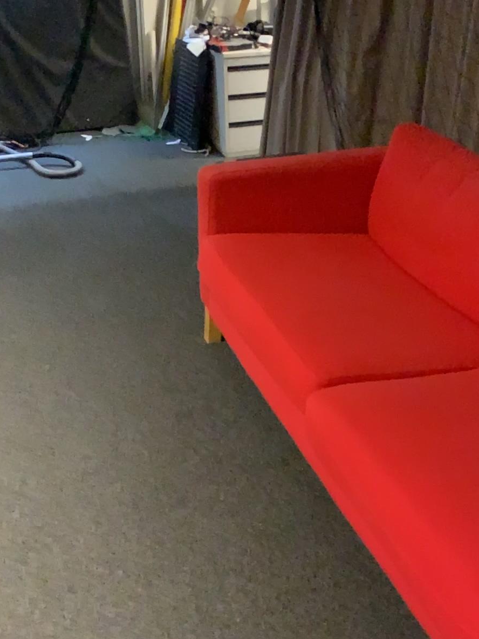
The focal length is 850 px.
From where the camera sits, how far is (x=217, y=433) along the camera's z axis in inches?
99.8

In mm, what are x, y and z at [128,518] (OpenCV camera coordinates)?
(-279, 502, 2215)

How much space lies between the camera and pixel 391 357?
212 cm

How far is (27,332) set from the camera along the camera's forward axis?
3092 millimetres

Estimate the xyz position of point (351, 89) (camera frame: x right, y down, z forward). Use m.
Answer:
(0.48, -0.98, 3.58)

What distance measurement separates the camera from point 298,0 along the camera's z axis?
3.86 metres

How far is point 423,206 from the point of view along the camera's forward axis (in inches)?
102

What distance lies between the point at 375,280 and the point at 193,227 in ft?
4.77

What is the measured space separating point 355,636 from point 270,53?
9.85 ft

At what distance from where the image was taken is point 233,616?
1925 mm

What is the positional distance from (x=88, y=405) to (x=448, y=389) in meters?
1.17

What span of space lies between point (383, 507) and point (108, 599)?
0.71 m

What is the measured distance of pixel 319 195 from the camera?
2.86 meters

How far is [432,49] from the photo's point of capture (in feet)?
10.6

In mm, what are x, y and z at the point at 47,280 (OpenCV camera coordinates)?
(-772, -161, 3487)

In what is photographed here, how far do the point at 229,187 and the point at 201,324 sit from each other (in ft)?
1.95

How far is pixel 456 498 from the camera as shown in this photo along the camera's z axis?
1.62 meters
